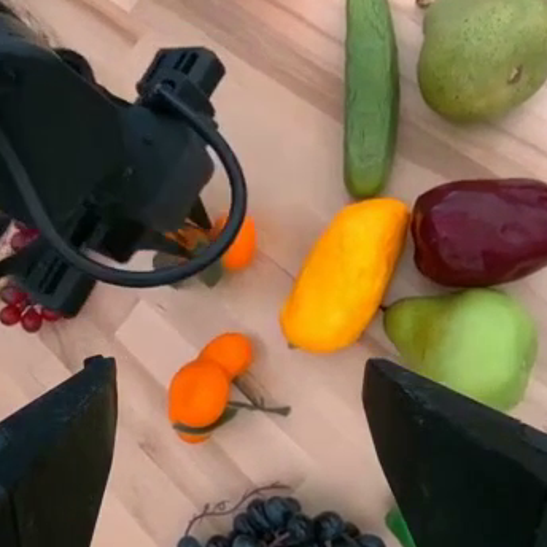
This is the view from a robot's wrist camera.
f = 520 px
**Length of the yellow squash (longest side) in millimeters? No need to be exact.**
around 111 mm

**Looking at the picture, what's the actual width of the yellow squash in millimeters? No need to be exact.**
Best guess: 52 mm.

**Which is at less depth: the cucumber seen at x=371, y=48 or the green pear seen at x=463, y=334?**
Looks like the green pear.

